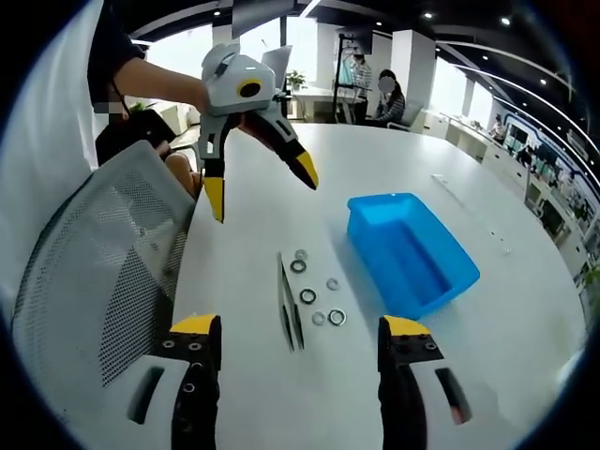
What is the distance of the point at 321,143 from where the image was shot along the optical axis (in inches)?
21.11

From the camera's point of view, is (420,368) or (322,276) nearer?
(420,368)

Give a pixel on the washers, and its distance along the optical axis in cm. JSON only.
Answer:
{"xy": [308, 296], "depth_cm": 20.4}

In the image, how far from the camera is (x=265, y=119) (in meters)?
0.216

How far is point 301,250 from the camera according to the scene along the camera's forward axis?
0.820ft

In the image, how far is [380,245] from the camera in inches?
7.65

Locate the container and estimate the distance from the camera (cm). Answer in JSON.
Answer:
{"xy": [412, 247], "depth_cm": 25.5}

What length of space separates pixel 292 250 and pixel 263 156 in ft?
1.013

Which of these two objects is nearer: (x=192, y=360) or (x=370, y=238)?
(x=192, y=360)

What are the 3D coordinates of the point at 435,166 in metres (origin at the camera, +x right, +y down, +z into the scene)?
(0.423, -0.200, 0.501)

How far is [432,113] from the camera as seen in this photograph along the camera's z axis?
7.679 feet

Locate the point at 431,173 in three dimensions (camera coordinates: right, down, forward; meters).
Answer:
(0.364, -0.156, 0.454)

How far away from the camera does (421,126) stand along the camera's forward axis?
288.2cm

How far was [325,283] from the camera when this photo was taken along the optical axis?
21.6 cm

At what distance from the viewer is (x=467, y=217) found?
320 millimetres

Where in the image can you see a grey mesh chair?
[104,272]

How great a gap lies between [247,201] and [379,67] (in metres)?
3.907

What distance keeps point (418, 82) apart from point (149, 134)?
4373 millimetres

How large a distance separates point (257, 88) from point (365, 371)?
305 mm

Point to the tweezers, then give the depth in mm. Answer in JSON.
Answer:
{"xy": [294, 312], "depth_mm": 189}
